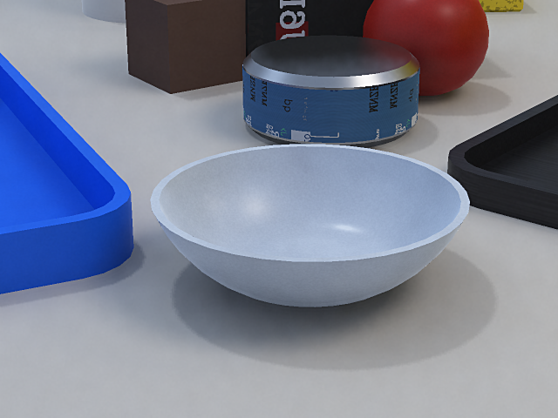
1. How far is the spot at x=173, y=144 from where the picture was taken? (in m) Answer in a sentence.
The estimated depth of the spot at x=173, y=144 from the camera is 0.559 m.
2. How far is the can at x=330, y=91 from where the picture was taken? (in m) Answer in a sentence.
The estimated depth of the can at x=330, y=91 from the camera is 0.536 m.
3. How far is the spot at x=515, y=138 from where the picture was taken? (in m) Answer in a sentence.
The estimated depth of the spot at x=515, y=138 from the camera is 0.543 m.
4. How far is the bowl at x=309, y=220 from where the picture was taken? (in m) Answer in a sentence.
The estimated depth of the bowl at x=309, y=220 from the camera is 0.456 m.
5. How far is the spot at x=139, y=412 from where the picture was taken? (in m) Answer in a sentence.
The estimated depth of the spot at x=139, y=412 from the camera is 0.342 m.
